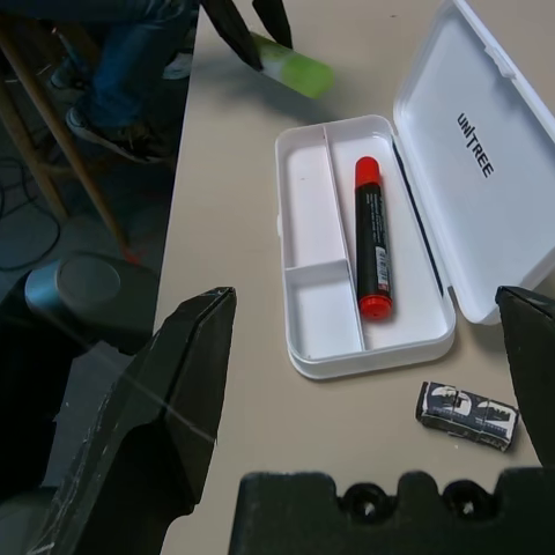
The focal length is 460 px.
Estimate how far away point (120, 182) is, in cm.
139.0
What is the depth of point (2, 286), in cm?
122.4
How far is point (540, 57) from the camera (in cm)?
38.5
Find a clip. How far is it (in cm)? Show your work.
Location: (465, 414)
Edge pixels: (418, 400), (515, 431)
Apparent size = √((515 - 418)² + (431 - 400)²) = 102 px
True size ≈ 3.9 cm
Distance = focal length × true size / apparent size = 460 × 3.9 / 102 = 17.6 cm
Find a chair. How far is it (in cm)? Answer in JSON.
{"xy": [44, 106], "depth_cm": 105.2}
